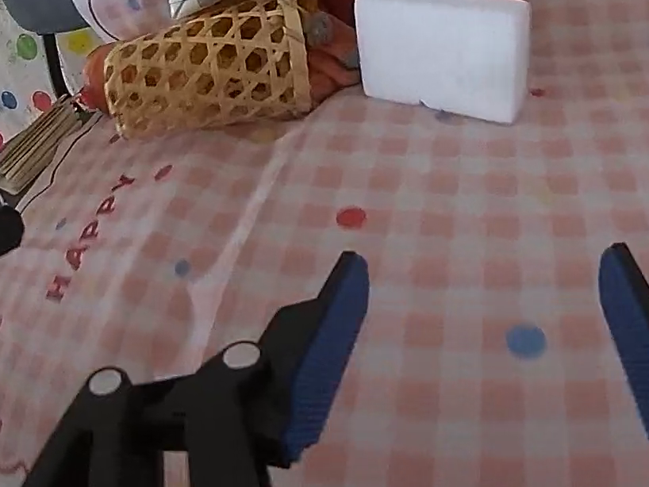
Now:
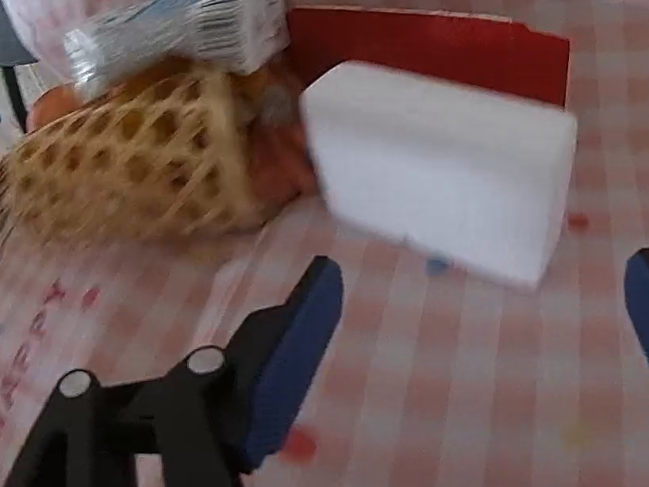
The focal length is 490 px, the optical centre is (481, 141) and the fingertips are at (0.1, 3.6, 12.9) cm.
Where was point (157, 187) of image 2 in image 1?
[238, 73]
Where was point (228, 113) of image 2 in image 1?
[296, 19]
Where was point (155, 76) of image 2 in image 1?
out of view
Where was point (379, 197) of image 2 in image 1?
[401, 75]
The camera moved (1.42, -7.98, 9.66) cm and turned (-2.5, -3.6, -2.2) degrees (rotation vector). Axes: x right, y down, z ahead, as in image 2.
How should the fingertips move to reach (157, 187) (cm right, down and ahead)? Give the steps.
Same point in image 1: (238, 73)
Lens distortion: too large to triangulate
Estimated depth ≈ 17.7 cm
Right of the camera ≈ -13.9 cm
Down from the camera ≈ 2.0 cm
From the fingertips = (right, down, depth) − fingertips = (-13.9, 2.0, 17.7) − (0.1, 3.6, 12.9) = (-14.0, -1.6, 4.8) cm
If I closed now, would that point be between the fingertips? no
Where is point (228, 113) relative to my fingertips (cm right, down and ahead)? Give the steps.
Same point in image 1: (296, 19)
Lens distortion: too large to triangulate
Estimated depth ≈ 18.3 cm
Right of the camera ≈ -10.4 cm
Down from the camera ≈ -1.1 cm
From the fingertips = (right, down, depth) − fingertips = (-10.4, -1.1, 18.3) − (0.1, 3.6, 12.9) = (-10.5, -4.7, 5.4) cm
If I closed now, would that point be between the fingertips? no
